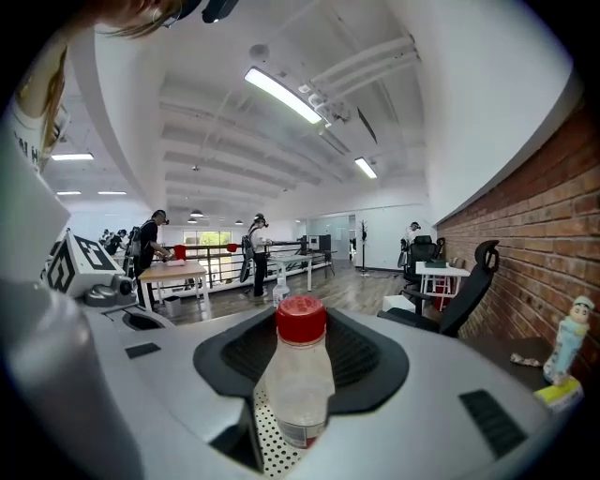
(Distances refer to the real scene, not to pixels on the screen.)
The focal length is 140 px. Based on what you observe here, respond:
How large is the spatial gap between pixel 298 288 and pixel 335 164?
12.956 feet

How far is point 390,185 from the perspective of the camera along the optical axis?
13.425ft

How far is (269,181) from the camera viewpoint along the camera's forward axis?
17.468 feet

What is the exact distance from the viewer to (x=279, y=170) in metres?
4.474

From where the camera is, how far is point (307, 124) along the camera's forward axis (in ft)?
8.054

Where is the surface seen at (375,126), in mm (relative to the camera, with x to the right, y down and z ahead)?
(1406, -2164, 2106)

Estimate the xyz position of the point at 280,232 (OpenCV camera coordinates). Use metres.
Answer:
(-0.894, -0.262, 5.952)

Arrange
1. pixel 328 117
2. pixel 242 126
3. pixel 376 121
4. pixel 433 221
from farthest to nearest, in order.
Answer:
pixel 433 221
pixel 242 126
pixel 376 121
pixel 328 117

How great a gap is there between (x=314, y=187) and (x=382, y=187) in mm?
2906

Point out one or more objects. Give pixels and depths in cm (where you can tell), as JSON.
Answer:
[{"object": "red cap", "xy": [301, 321], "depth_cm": 8.4}, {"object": "white perforated box", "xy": [273, 432]}, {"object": "small figurine", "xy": [571, 347]}]

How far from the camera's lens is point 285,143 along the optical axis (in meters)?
3.120

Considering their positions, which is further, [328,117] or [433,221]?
[433,221]

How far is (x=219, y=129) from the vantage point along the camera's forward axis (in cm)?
249.0

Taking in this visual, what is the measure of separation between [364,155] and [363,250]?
122.36 inches

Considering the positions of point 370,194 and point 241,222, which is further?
point 241,222

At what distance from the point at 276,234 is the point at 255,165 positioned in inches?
113.34

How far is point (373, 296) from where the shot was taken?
2.474 metres

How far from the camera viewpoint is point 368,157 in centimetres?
303.9
